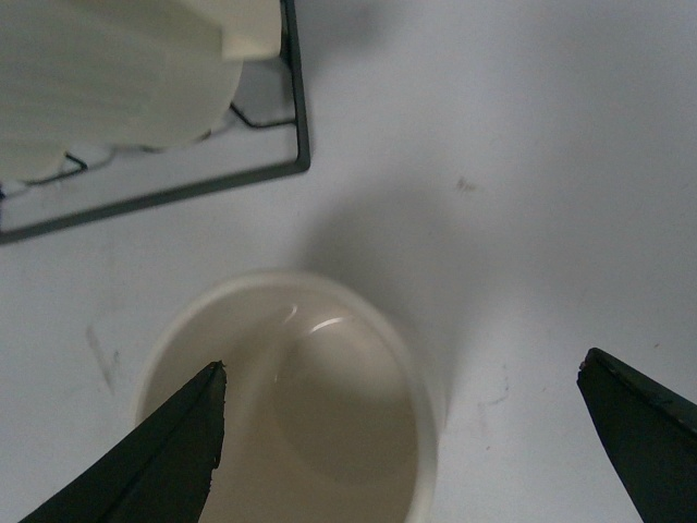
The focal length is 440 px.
<question>What's the camera's distance to the spot at pixel (259,266)?</question>
<answer>The camera is 22.5 cm from the spot at pixel (259,266).</answer>
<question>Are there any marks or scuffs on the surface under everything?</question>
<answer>Yes, a few faint ones</answer>
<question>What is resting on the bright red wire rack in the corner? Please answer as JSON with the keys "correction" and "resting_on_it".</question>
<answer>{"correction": "The wire rack is dark, not bright red", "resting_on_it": "pale, off-white rounded items"}</answer>
<question>Give me the range from the camera to the cup seen at (294,414).</question>
<answer>Approximately 20.7 cm.</answer>
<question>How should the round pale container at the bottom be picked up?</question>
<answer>Gently, by its rim or sides</answer>
<question>Please identify which of the spot at pixel (548,444) and the spot at pixel (17,447) is nearest the camera.</question>
<answer>The spot at pixel (548,444) is in front.</answer>
